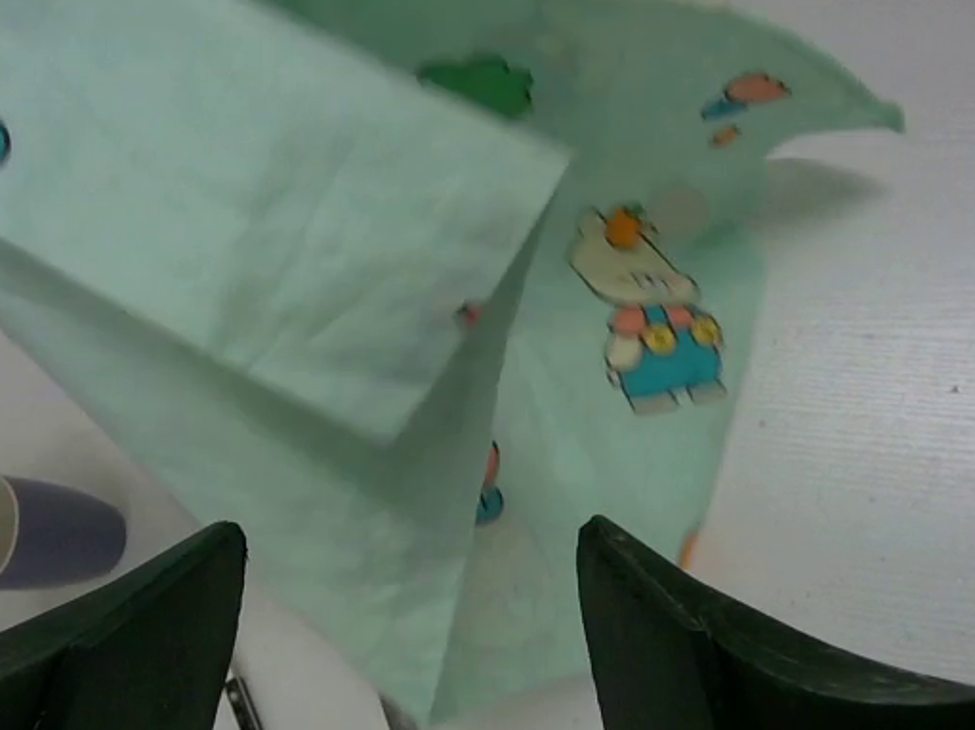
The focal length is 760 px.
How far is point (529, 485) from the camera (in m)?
0.441
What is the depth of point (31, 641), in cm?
8.8
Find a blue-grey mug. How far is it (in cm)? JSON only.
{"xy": [21, 532], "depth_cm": 49.5}
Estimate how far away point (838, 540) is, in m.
0.365
